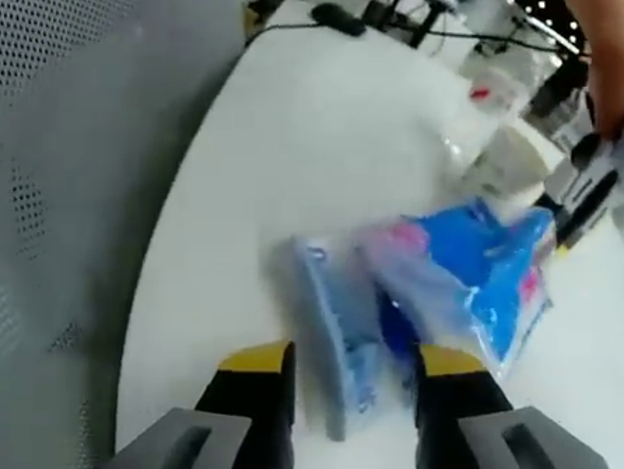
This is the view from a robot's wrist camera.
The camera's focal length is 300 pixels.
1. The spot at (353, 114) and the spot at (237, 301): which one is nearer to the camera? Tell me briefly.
The spot at (237, 301).
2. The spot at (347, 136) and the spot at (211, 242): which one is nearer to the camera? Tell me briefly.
The spot at (211, 242).
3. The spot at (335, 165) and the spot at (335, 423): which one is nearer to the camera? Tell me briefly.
The spot at (335, 423).
